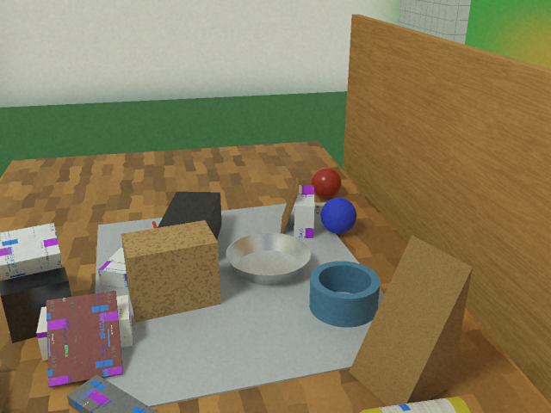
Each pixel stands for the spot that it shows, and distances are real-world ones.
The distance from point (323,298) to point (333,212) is 25 cm.
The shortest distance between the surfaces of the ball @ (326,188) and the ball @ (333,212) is 10 cm.
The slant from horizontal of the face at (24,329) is 90°.
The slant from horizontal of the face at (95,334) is 39°.
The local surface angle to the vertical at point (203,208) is 90°.
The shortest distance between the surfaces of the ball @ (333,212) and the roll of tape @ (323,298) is 16 cm.
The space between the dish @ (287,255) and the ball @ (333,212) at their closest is 8 cm.
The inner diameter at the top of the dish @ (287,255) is 14 cm.
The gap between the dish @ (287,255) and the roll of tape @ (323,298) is 3 cm.
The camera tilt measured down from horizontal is 25°.
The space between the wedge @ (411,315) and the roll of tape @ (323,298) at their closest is 6 cm.
